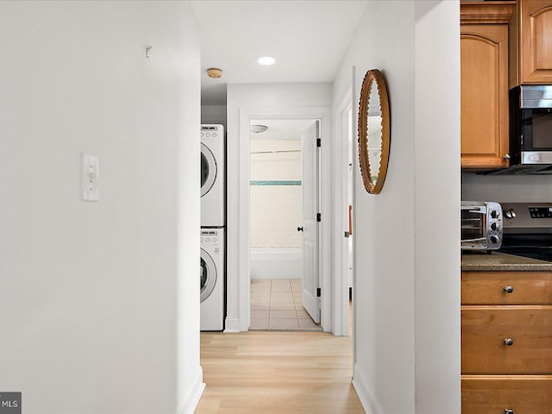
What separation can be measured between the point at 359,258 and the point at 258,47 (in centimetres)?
172

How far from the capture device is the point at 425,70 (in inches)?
63.4

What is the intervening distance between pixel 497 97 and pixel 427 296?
1330 millimetres

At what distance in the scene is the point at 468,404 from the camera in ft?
6.16

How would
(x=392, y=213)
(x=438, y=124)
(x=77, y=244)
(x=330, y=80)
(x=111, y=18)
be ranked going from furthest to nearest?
(x=330, y=80) → (x=392, y=213) → (x=438, y=124) → (x=111, y=18) → (x=77, y=244)

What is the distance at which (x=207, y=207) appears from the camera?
3925mm

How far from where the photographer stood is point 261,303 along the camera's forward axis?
5130mm

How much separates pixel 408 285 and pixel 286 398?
1.30m

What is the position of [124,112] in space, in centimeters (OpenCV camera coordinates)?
(-50, -31, 134)

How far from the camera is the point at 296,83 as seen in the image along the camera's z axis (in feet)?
13.0

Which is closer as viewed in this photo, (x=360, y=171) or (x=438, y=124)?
(x=438, y=124)

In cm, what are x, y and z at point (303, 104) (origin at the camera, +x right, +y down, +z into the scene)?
(26, -99, 397)

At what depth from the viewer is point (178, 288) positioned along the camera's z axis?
80.8 inches

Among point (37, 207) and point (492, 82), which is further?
point (492, 82)

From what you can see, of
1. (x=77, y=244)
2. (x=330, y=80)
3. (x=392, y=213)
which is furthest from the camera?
(x=330, y=80)

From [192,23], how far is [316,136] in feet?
6.31

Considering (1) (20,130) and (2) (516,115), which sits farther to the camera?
(2) (516,115)

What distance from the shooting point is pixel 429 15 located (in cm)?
161

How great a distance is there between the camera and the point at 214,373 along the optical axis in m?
2.92

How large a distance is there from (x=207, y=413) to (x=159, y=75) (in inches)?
72.9

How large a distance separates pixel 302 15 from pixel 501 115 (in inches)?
51.5

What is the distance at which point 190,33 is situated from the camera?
2395 mm

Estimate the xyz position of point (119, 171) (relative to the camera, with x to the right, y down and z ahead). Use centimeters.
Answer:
(-50, -11, 130)
